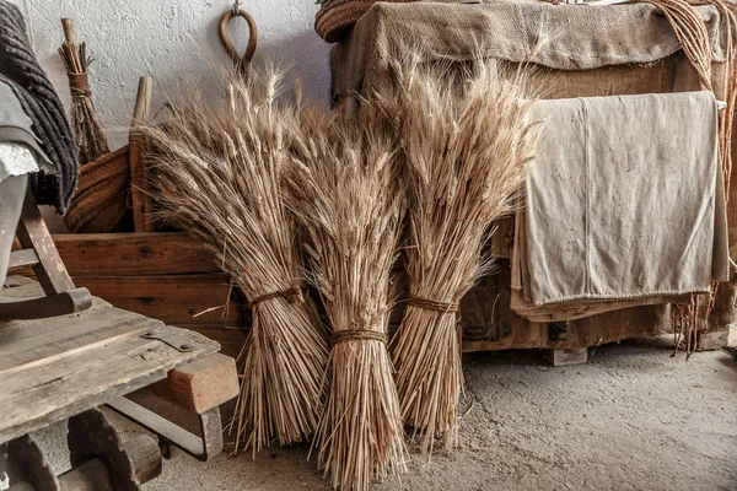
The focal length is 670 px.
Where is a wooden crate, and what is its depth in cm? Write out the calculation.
Location: (157, 281)
Edges: (54, 237), (246, 323)
Size in pixels = √((246 − 54)² + (323 − 237)²) = 210 px
Actual size ≈ 54.7 cm
Depth = focal length × actual size ÷ size in pixels = 670 × 54.7 ÷ 210 = 174.5 cm
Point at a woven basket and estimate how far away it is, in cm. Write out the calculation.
Location: (101, 195)
Edges: (86, 232), (124, 146)
Size in pixels = √((124 − 86)² + (232 − 146)²) = 94 px
Actual size ≈ 25.4 cm
Depth = focal length × actual size ÷ size in pixels = 670 × 25.4 ÷ 94 = 181.0 cm
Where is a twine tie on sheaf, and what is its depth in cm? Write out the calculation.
Location: (358, 335)
Edges: (331, 336), (386, 335)
Size in pixels = √((386 − 331)² + (336 − 335)²) = 55 px
Actual size ≈ 12.9 cm
Depth = focal length × actual size ÷ size in pixels = 670 × 12.9 ÷ 55 = 157.1 cm
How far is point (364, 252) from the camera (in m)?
1.59
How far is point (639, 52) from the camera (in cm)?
187.1
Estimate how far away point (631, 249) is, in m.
1.78
